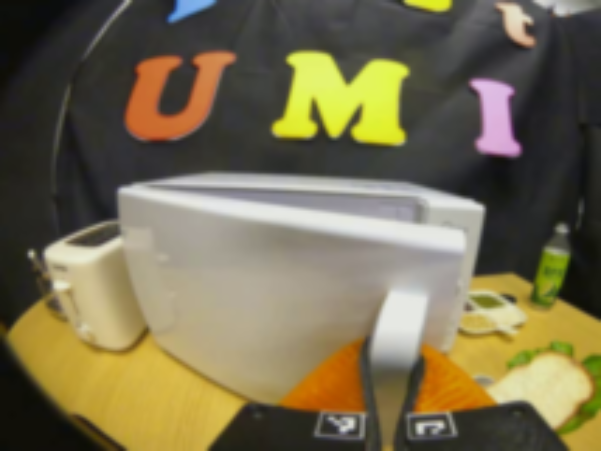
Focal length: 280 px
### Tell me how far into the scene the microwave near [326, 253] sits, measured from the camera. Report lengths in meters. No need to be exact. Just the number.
0.14

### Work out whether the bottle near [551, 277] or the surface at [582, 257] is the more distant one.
surface at [582, 257]

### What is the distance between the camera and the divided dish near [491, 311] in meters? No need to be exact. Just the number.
0.38

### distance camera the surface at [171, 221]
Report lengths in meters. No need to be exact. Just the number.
0.19

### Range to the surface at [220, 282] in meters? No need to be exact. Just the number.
0.18

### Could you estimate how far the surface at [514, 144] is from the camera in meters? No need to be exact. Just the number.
0.60

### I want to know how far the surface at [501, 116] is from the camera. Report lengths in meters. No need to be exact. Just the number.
0.59

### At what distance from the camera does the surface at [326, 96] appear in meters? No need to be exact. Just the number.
0.63

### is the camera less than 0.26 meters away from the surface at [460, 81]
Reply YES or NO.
NO

